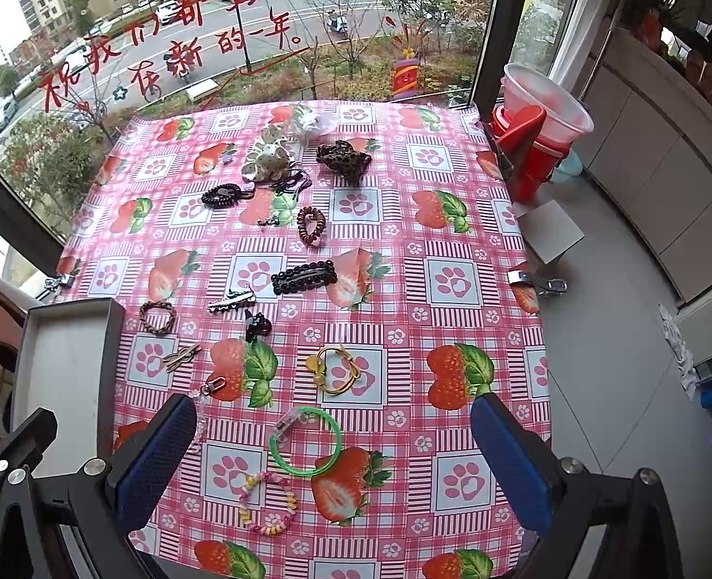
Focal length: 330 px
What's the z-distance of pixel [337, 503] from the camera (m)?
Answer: 0.287 m
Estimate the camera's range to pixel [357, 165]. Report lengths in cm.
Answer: 44.2 cm
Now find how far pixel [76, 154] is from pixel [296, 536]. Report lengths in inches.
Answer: 37.3 in
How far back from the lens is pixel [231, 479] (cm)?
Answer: 29.3 cm
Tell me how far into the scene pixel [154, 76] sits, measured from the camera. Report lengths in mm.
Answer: 546 mm
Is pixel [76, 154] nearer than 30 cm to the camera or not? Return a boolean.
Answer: false
